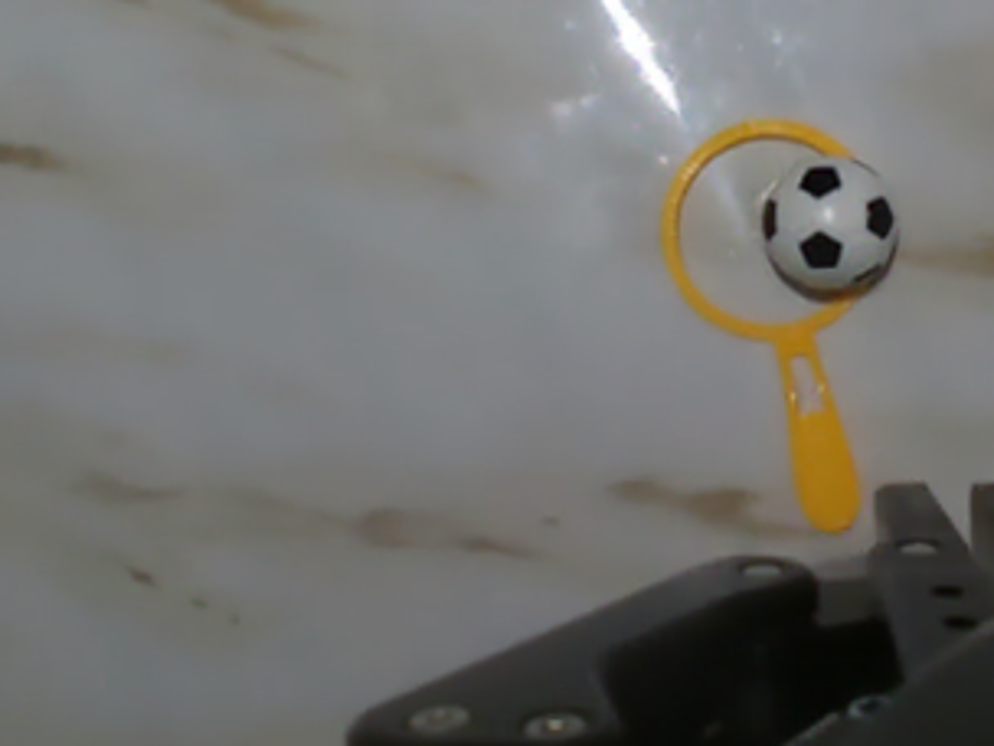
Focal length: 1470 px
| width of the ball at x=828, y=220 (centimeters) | 3.3 |
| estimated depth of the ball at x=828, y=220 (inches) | 14.6 |
